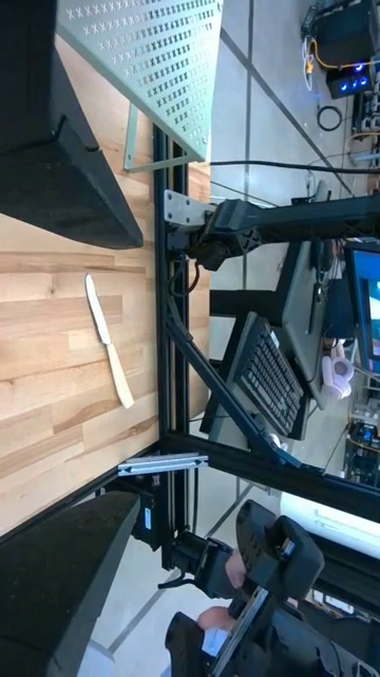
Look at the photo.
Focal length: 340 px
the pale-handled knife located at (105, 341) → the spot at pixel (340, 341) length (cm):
83
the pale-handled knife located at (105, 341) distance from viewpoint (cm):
50
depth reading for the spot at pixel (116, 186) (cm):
9
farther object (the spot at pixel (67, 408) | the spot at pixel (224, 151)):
spot at pixel (224, 151)
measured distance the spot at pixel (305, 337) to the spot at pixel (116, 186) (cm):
86
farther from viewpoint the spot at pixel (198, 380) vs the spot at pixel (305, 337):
spot at pixel (305, 337)
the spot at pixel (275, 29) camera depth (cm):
268
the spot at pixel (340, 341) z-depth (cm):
107
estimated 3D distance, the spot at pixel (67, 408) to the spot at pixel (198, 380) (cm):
33
